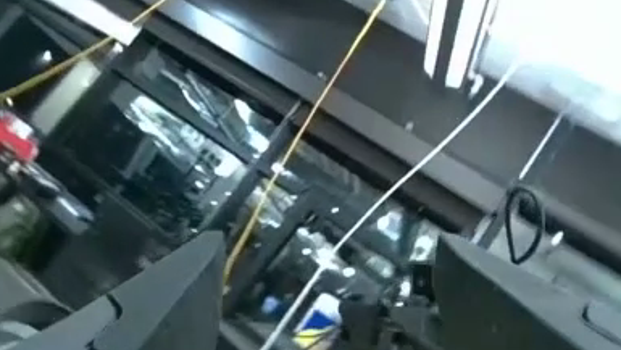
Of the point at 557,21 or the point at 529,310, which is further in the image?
the point at 557,21

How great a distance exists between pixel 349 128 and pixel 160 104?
4.476 ft

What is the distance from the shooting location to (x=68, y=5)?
12.489 ft

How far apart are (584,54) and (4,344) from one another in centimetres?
318.3

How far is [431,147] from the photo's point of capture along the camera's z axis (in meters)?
3.557

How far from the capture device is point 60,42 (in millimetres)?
3733

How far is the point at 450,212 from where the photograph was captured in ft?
11.450

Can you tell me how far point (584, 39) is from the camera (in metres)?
2.826

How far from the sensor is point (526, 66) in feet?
10.877

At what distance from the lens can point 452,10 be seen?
82.63 inches

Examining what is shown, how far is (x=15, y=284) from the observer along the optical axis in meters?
3.347

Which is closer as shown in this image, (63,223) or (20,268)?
(63,223)

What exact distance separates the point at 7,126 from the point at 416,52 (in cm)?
265.0

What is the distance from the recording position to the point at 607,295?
336.6 centimetres

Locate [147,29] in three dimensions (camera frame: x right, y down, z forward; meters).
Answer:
(-1.231, -1.093, 3.831)

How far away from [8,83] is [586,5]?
146.72 inches

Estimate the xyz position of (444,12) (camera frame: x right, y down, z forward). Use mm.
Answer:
(536, -659, 2126)

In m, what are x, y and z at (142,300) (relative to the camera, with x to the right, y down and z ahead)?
(-0.023, 0.017, 0.072)

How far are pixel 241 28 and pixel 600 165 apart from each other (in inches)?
102.71

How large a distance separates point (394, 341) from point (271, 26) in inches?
138.78

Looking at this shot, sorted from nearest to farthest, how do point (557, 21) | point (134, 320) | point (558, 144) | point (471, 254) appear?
point (134, 320)
point (471, 254)
point (557, 21)
point (558, 144)

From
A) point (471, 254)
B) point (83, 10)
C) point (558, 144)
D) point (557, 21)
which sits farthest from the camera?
point (83, 10)

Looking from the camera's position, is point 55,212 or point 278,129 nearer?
point 55,212
